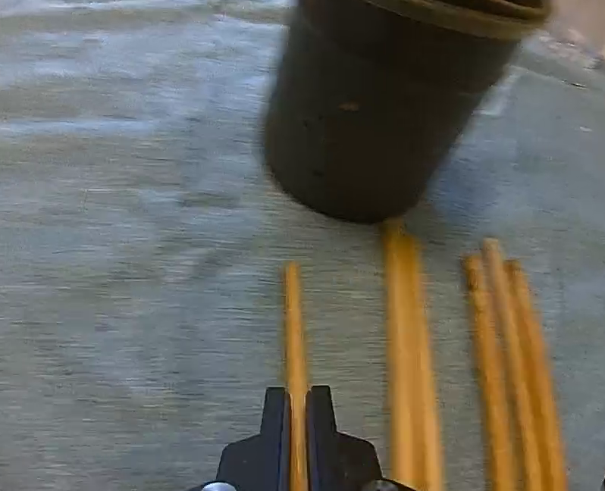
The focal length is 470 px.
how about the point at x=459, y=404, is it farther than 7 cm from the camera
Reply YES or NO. YES
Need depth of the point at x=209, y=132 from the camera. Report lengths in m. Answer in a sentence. From where the picture was taken, the point at x=209, y=132 is about 0.188 m away.
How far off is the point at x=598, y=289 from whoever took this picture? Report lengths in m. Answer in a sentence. Measured from the camera, the point at x=598, y=289 is 0.189 m away.
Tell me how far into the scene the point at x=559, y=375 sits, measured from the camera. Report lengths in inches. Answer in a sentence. In camera coordinates, the point at x=559, y=375 has a depth of 6.2 in.
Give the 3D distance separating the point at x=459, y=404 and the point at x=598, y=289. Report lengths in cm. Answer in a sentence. The actual distance between the point at x=459, y=404 and the point at x=598, y=289 is close to 10.5 cm.
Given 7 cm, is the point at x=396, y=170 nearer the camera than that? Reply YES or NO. NO
